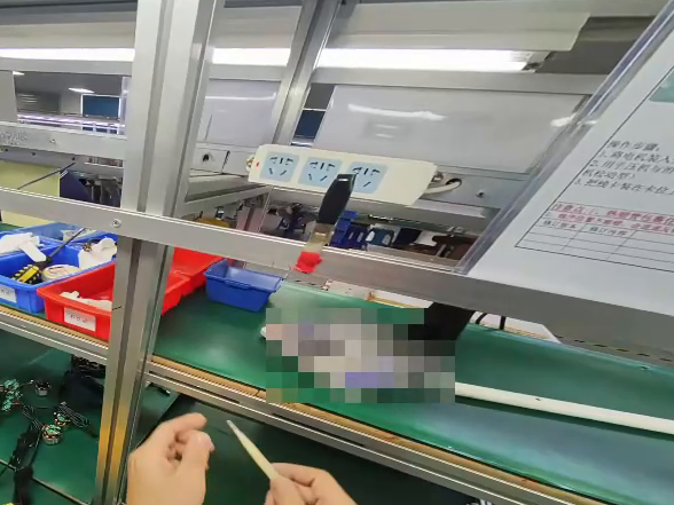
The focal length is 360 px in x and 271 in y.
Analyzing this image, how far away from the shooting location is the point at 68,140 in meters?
0.455

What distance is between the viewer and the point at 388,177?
1.437ft

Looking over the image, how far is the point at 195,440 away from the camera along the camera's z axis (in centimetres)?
28.4

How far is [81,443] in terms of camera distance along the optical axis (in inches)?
21.18

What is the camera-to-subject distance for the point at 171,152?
10.17 inches

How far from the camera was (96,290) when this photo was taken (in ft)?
1.259

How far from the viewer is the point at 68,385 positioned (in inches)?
27.24

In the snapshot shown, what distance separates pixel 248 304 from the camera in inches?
23.18
